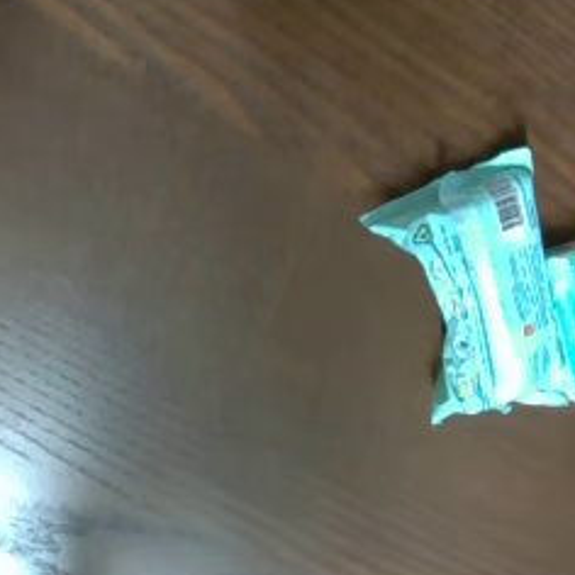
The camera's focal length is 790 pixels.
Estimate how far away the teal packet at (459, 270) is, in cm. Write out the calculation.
Physical size ≈ 10.7 cm
Opposite edges: (445, 177), (481, 410)
Size in the image = √((481 - 445)² + (410 - 177)²) = 236 px
Distance = focal length · physical size / size in the image = 790 · 10.7 / 236 = 35.8 cm
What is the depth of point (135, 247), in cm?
35.6
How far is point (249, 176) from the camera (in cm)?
35.9
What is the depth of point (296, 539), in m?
0.40
